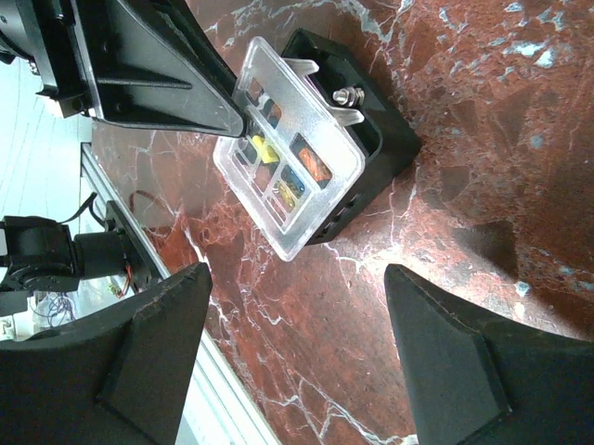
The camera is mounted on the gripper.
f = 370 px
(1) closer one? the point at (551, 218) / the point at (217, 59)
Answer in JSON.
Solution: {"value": "point at (551, 218)"}
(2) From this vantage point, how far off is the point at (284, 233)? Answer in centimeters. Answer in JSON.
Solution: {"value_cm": 19.4}
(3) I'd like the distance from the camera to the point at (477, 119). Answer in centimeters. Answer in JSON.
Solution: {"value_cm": 15.3}
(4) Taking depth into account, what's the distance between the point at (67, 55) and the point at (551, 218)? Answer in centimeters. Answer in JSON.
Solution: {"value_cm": 22.9}
